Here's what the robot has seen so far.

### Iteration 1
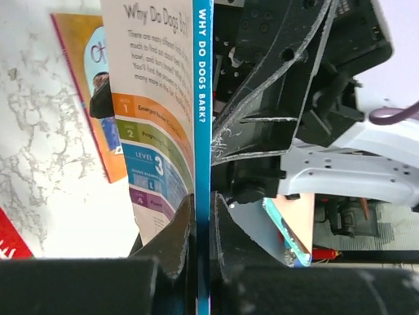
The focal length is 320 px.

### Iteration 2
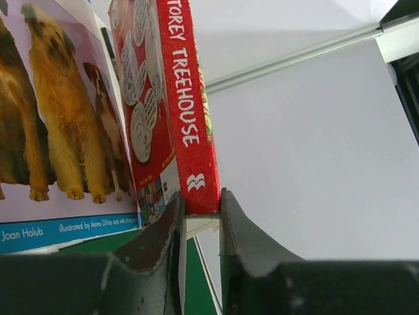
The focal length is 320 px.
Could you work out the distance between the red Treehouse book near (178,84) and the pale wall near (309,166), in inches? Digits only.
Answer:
29.9
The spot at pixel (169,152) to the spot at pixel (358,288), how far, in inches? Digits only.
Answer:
5.1
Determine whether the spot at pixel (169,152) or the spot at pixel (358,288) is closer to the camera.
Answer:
spot at pixel (358,288)
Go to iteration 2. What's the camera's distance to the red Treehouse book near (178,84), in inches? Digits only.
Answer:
5.6
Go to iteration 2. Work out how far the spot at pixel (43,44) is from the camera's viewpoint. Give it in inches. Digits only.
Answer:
7.3
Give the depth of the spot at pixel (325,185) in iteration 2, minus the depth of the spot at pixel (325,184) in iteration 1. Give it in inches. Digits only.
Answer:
15.1
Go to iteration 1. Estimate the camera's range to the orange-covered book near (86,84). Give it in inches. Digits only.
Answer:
14.4
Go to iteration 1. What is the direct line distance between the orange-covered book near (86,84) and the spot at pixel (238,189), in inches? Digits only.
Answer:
9.9
